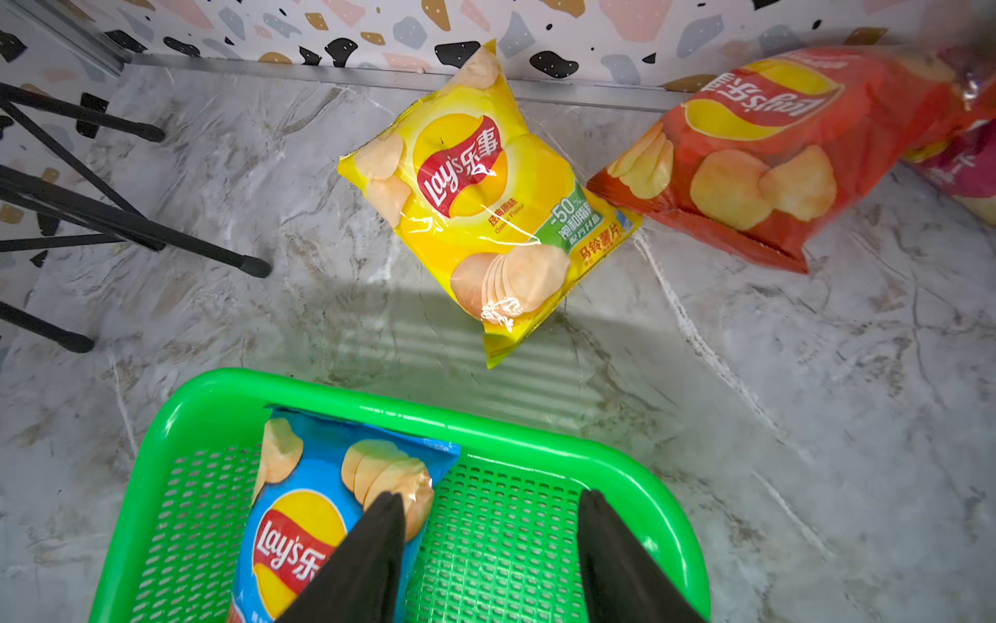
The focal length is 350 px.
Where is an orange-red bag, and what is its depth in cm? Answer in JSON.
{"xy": [748, 167], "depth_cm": 19.9}
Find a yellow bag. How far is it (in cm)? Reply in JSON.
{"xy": [479, 195], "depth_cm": 25.9}
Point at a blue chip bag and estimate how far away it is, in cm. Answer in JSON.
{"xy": [330, 461], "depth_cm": 24.8}
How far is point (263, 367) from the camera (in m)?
0.358
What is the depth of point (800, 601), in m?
0.247
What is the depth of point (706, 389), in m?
0.282
